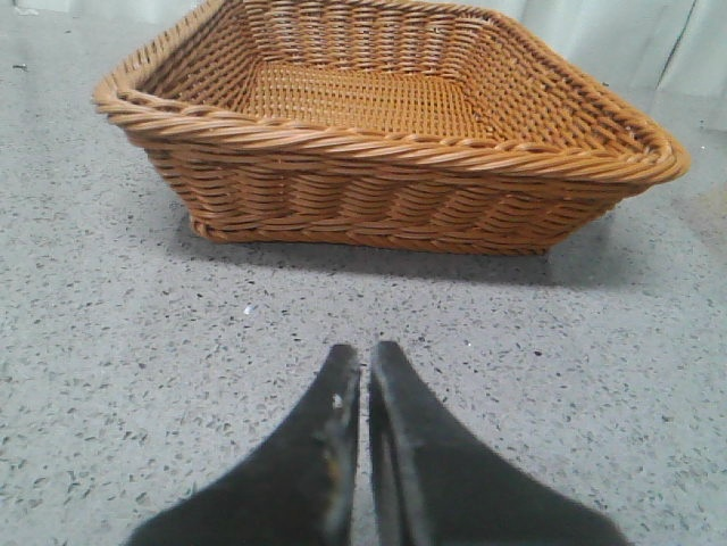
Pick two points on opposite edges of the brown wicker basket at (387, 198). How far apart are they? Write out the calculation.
Physical size ≈ 23.3 cm
Edge pixels: (97, 110), (673, 138)
Apparent size = sqrt((673 - 97)^2 + (138 - 110)^2) = 577 px
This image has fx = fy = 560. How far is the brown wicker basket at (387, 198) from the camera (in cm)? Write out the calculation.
Depth = focal length * physical size / apparent size = 560 * 23.3 / 577 = 22.6 cm
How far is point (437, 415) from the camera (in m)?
0.082
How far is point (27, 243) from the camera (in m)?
0.240
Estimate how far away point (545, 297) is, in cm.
25.2
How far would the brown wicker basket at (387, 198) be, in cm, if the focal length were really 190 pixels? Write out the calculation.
Depth = focal length * physical size / apparent size = 190 * 23.3 / 577 = 7.7 cm
